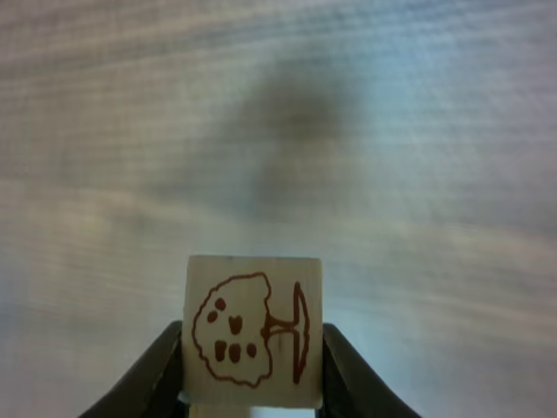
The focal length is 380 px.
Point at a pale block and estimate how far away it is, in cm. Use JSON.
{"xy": [252, 296], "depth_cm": 8.5}
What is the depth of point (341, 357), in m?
0.07
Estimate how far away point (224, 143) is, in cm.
17.4
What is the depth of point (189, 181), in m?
0.18
